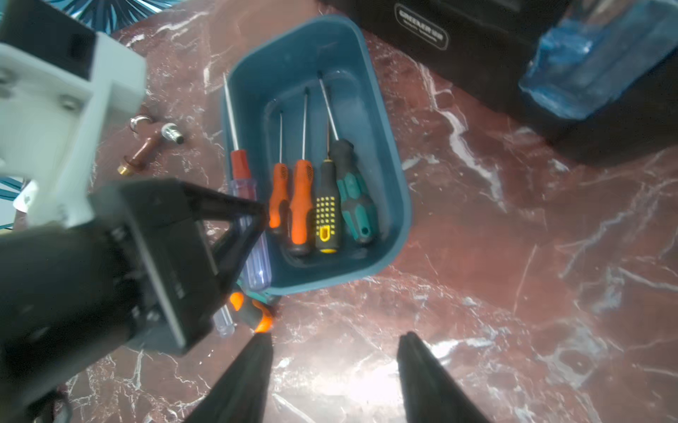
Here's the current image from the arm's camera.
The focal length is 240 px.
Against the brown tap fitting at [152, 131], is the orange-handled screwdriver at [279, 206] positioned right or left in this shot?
right
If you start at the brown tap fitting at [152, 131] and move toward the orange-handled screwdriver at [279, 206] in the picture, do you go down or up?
down
